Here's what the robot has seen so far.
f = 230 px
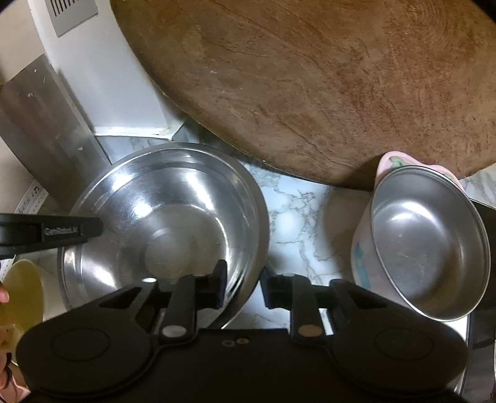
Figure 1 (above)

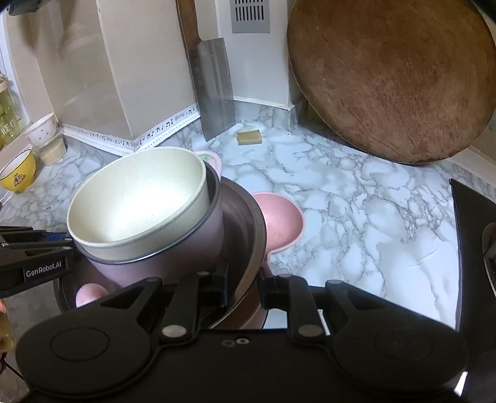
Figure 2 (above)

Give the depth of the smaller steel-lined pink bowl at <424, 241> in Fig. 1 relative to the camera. approximately 15.6 centimeters
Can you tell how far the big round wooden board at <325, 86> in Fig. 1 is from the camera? approximately 13.7 centimeters
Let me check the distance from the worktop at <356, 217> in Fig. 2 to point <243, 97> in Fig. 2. approximately 32.7 centimeters
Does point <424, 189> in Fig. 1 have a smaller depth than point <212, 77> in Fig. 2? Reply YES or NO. YES
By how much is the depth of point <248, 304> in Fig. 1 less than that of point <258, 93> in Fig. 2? 24.0 centimeters
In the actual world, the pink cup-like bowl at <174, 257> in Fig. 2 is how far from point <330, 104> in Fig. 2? approximately 36.2 centimeters
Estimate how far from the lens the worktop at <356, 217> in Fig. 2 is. approximately 28.3 centimeters
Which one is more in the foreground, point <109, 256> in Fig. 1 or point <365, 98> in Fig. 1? point <365, 98> in Fig. 1
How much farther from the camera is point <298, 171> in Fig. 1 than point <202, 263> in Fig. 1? approximately 4.3 centimeters
